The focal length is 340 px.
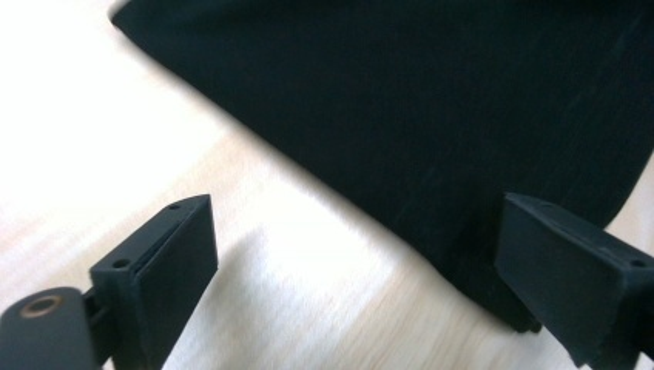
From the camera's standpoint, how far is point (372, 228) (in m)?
0.111

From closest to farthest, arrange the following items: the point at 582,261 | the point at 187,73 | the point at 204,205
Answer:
the point at 582,261 < the point at 204,205 < the point at 187,73

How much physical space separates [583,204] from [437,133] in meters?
0.049

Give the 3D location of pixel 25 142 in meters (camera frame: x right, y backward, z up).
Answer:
(-0.125, -0.138, 0.018)

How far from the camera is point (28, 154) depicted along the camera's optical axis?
0.135m

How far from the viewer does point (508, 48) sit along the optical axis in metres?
0.146

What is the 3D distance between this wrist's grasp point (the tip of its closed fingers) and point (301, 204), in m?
0.021

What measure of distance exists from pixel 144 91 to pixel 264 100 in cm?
6.2

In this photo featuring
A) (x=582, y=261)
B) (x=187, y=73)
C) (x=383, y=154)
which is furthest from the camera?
(x=187, y=73)

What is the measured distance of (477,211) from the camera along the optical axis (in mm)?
101

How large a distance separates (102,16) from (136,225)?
0.130 m

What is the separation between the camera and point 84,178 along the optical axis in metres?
0.130

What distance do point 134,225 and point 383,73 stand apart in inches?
4.44

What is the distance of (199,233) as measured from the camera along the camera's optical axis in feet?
0.271

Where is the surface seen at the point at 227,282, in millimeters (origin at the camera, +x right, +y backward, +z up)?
(-33, -110, -32)

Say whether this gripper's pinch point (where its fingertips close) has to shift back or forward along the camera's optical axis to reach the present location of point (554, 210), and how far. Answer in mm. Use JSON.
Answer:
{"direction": "back", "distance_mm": 34}

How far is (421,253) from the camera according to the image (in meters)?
0.099

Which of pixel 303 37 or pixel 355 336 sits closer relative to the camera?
pixel 355 336

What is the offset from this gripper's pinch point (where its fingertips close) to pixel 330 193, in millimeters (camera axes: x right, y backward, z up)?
(-8, -2, 5)

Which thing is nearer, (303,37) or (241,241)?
(241,241)

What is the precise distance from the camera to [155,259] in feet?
0.208

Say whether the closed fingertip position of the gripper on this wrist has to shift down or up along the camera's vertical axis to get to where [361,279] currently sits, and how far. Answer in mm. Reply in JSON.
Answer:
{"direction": "down", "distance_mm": 24}

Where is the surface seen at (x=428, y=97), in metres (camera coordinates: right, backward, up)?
(0.039, -0.130, 0.034)

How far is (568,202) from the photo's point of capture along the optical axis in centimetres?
10.2

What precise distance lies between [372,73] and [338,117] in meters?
0.030
